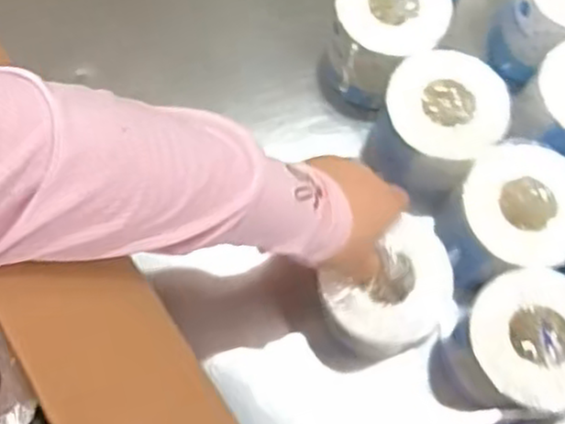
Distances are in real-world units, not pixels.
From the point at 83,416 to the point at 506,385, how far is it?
0.32m

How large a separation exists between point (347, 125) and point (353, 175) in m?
0.19

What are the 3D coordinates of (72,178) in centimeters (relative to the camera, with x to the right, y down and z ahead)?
(-9.5, -1.5, 31.6)

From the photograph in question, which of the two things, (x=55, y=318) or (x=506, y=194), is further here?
(x=506, y=194)

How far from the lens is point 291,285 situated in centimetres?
70.3

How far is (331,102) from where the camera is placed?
0.71m

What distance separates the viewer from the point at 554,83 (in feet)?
2.00

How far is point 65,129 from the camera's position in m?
0.31

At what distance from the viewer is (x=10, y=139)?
286 mm

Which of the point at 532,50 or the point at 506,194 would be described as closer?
the point at 506,194

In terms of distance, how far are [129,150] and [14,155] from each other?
0.194ft

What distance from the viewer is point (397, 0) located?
0.62 m

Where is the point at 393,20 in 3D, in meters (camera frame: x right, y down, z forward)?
(0.098, -0.168, 0.619)

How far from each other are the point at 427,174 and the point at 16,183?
39.6 centimetres

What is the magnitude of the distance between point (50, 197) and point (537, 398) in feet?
1.26

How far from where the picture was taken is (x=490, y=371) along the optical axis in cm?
53.7

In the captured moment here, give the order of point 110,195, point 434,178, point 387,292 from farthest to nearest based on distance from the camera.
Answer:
point 434,178 > point 387,292 > point 110,195

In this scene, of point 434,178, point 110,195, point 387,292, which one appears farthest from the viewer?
point 434,178

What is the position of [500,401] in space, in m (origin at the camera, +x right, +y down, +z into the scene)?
(0.189, 0.164, 0.653)

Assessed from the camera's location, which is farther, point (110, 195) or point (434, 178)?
point (434, 178)

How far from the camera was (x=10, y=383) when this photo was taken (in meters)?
0.52

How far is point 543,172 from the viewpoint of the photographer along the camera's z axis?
58.1cm

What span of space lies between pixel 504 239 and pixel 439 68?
153mm
